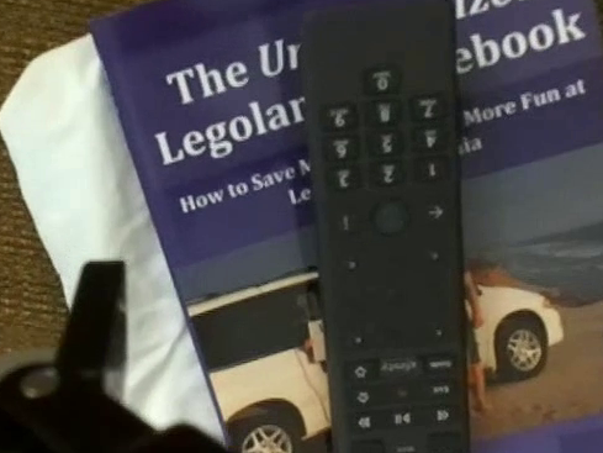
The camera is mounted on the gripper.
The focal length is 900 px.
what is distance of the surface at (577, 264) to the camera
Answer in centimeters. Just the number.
31
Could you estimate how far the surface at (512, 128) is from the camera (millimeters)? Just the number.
302
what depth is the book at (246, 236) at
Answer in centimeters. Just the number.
30
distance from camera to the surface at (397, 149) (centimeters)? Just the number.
28
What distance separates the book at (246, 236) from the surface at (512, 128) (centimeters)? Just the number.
9
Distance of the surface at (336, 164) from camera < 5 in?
No.
